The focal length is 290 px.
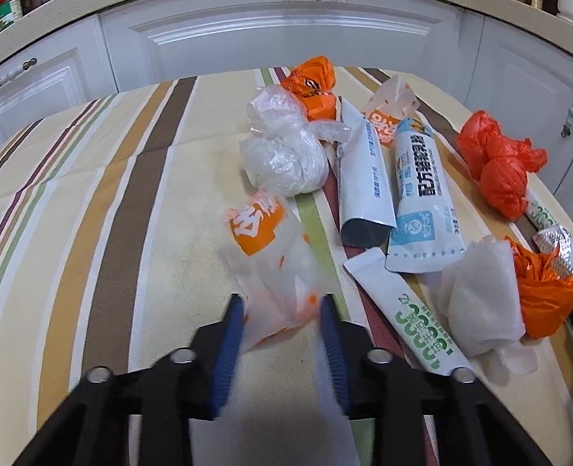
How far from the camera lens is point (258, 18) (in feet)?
1.346

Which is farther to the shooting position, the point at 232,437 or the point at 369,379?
the point at 232,437

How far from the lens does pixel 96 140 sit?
0.257 meters

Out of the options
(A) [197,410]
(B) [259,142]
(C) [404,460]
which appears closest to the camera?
(C) [404,460]

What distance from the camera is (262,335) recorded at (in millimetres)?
117

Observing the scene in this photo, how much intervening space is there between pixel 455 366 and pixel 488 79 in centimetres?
72.3

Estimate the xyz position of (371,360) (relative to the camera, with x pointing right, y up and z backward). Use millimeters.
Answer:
(25, -37, -75)

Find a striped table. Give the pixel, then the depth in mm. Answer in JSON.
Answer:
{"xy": [65, 230], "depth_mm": 167}

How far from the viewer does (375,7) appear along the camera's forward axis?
16.91 inches

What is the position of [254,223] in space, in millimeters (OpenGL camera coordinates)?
(-11, 4, -101)

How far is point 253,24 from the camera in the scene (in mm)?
417

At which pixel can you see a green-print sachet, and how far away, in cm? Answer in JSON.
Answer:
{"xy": [421, 326], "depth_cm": 11.3}

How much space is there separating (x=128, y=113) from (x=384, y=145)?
300 mm

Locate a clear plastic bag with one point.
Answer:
(282,151)

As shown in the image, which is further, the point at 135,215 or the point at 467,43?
the point at 467,43

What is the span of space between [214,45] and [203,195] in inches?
15.91

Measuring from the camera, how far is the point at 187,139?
0.782 ft

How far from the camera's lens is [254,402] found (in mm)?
103

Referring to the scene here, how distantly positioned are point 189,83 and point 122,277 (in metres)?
0.323

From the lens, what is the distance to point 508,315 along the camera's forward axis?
88 millimetres
